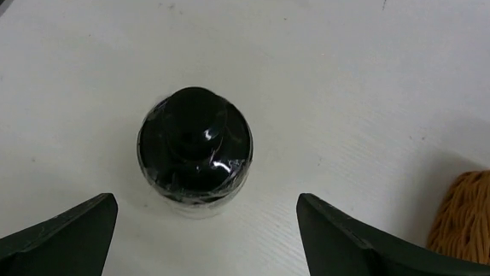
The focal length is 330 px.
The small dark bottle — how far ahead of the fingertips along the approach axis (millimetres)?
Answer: Roughly 10mm.
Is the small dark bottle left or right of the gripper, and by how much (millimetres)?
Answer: Approximately 4mm to the left.
